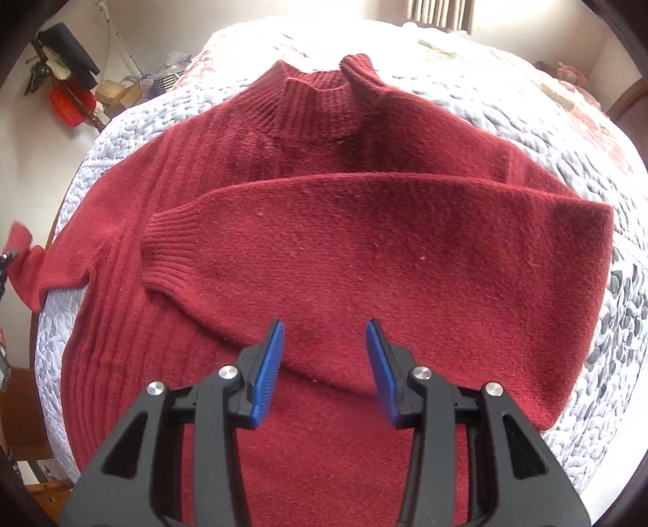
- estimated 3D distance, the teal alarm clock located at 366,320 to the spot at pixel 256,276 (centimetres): not in frame
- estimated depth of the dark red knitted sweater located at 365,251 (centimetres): 15.8
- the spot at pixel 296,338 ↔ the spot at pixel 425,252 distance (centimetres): 9.8
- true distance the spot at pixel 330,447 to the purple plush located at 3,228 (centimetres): no purple plush in view
